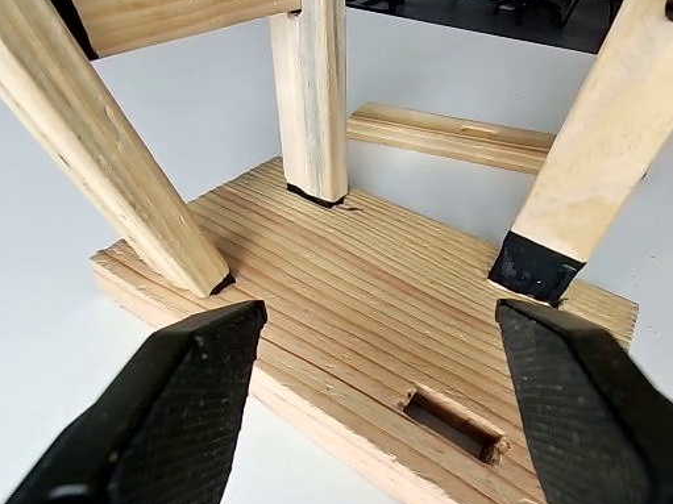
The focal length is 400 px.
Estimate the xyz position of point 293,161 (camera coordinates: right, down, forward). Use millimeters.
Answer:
(-24, -52, 238)

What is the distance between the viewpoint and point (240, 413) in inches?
3.37

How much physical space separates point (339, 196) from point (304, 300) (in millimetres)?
81

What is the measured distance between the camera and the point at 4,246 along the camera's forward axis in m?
0.249

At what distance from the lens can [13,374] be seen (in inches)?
7.29

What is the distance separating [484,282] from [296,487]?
126 millimetres

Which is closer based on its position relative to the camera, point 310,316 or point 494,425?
point 494,425

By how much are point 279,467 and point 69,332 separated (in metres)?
0.126

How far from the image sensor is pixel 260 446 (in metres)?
0.158

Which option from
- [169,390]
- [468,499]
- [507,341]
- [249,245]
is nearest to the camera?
[169,390]

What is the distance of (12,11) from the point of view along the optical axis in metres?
0.113

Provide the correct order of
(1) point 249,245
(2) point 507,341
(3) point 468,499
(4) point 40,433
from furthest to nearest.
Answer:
1. (1) point 249,245
2. (4) point 40,433
3. (3) point 468,499
4. (2) point 507,341

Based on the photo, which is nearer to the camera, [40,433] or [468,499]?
[468,499]

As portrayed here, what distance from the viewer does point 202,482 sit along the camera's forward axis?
0.068 m

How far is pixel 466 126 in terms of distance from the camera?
33.2cm

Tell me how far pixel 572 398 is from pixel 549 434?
1.1cm

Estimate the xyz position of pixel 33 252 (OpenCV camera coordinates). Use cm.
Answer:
(-17.3, 0.1, 24.6)

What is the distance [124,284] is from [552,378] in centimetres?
18.8

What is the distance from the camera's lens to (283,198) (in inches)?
9.78

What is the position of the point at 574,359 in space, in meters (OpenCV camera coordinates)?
(0.040, 0.018, 0.062)

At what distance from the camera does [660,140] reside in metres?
0.138

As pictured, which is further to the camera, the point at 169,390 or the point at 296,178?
the point at 296,178

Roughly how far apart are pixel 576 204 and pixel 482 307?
0.195ft
